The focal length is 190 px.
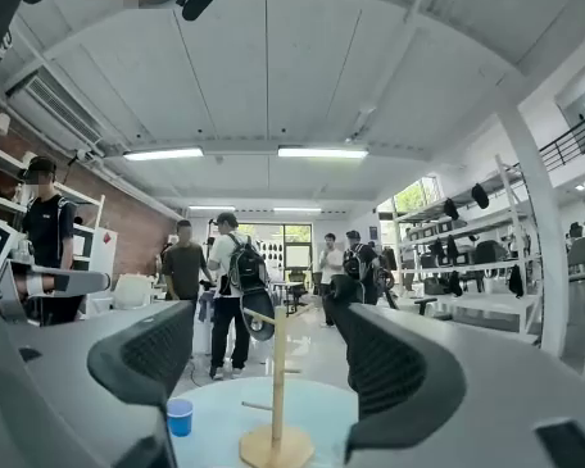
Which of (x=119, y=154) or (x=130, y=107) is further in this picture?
(x=119, y=154)

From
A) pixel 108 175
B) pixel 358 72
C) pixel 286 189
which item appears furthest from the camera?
pixel 286 189

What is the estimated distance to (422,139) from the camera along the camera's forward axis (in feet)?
8.51

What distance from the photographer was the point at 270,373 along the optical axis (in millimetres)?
1967

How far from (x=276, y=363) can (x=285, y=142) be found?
9.410 feet

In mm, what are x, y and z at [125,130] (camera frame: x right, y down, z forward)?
(-2486, -1514, 2018)

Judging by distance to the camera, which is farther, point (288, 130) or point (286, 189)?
point (286, 189)

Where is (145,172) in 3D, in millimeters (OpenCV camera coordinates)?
(-3150, -1274, 3345)

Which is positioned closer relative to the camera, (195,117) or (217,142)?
(195,117)

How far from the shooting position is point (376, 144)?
2784mm

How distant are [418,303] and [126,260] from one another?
5.52 m

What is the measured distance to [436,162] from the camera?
2947 millimetres

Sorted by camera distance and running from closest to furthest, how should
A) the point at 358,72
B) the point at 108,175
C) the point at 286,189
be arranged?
1. the point at 358,72
2. the point at 108,175
3. the point at 286,189

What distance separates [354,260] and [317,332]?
5.374 ft

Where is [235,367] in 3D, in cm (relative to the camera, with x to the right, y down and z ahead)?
(-57.8, 147.6, 189.0)

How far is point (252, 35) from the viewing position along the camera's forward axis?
112.5cm

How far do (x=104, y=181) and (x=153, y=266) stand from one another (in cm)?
283.7

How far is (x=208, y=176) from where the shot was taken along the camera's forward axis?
372.7 centimetres

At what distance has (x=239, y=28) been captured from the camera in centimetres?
104.7

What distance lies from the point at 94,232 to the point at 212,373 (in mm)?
2615

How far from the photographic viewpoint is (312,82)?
1683mm

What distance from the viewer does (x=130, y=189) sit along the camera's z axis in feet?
10.62

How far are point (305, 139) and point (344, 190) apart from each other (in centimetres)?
226.3
